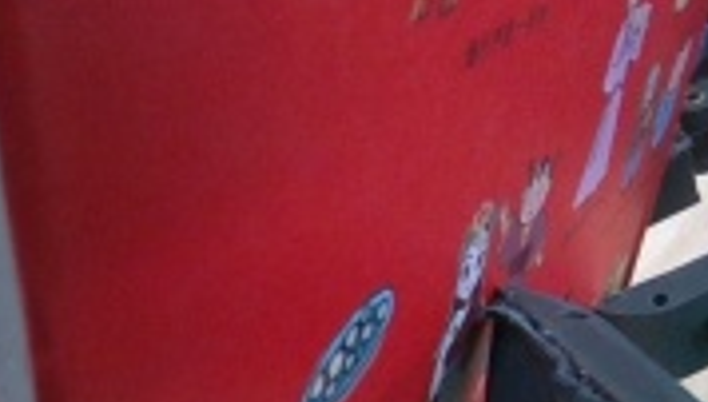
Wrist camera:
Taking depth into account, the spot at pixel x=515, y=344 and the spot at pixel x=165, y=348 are 2 in apart.
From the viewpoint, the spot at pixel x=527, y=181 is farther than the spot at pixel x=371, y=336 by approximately 1 in.
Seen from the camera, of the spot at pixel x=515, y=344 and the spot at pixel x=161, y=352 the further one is the spot at pixel x=515, y=344.
